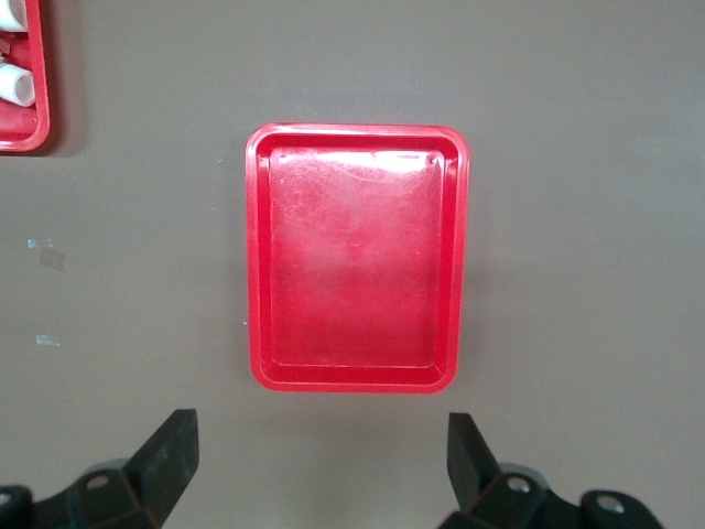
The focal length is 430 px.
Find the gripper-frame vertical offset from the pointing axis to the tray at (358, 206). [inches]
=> 4 in up.
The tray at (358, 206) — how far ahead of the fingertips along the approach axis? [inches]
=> 15 in.
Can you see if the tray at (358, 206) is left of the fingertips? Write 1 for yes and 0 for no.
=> 0
